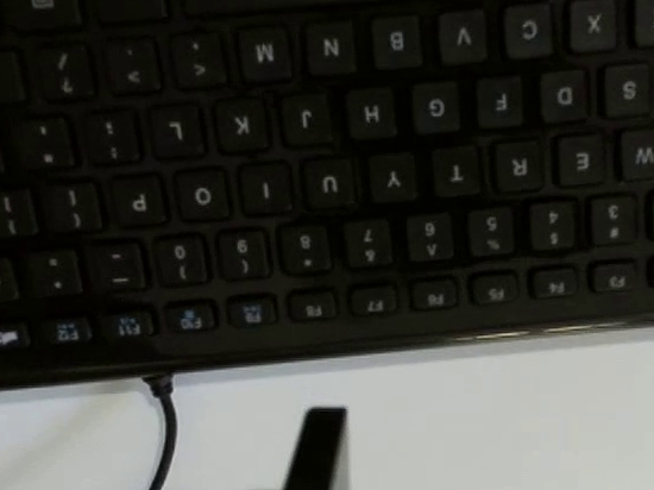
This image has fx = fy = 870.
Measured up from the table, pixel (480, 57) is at 2.4 cm.
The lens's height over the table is 28.8 cm.
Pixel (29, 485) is 0.0 cm above the table.
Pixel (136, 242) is 2.4 cm above the table.
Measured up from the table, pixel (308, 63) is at 2.3 cm.
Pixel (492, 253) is 2.5 cm above the table.
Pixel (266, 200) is 2.4 cm above the table.
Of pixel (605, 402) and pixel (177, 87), pixel (605, 402) is lower.
